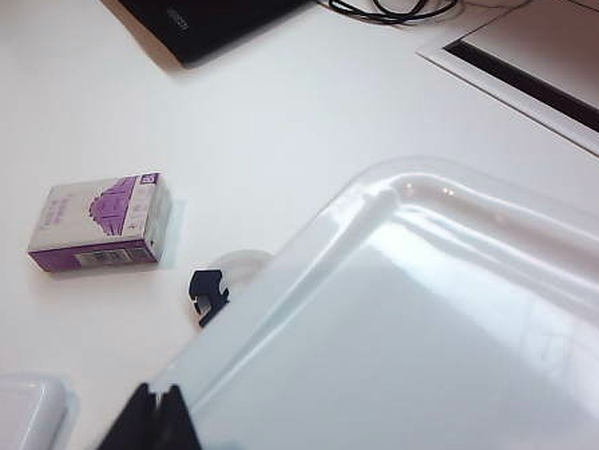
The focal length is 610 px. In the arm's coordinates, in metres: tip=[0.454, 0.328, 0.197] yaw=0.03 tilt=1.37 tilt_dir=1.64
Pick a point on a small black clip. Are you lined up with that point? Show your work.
Small black clip: pixel (205, 292)
Where the gripper would land, going straight down: below the image
Offset right in the image ≈ -0.037 m
Offset up in the image ≈ 0.139 m
Image right, in the arm's axes = (cos(yaw), sin(yaw)) = (cos(0.03), sin(0.03)) = (1.000, 0.030)
Image up, in the arm's axes = (-sin(yaw), cos(yaw)) = (-0.030, 1.000)
Move = offset right × image right + offset up × image up = -0.037 × (1.000, 0.030) + 0.139 × (-0.030, 1.000) = (-0.041, 0.138) m
Goal = tip + move = (0.454, 0.328) + (-0.041, 0.138) = (0.413, 0.466) m
Distance to move = √((-0.041)² + 0.138²) = 0.144 m
Lined up (within 0.02 m)? 0.144 ≥ 0.02, so no
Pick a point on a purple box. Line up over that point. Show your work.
Purple box: pixel (95, 222)
Where the gripper would land, going straight down: below the image
Offset right in the image ≈ -0.101 m
Offset up in the image ≈ 0.190 m
Image right, in the arm's axes = (cos(yaw), sin(yaw)) = (cos(0.03), sin(0.03)) = (1.000, 0.030)
Image up, in the arm's axes = (-sin(yaw), cos(yaw)) = (-0.030, 1.000)
Move = offset right × image right + offset up × image up = -0.101 × (1.000, 0.030) + 0.190 × (-0.030, 1.000) = (-0.107, 0.187) m
Goal = tip + move = (0.454, 0.328) + (-0.107, 0.187) = (0.347, 0.515) m
Distance to move = √((-0.107)² + 0.187²) = 0.215 m
Lined up before moving (within 0.02 m)? 0.215 ≥ 0.02, so no
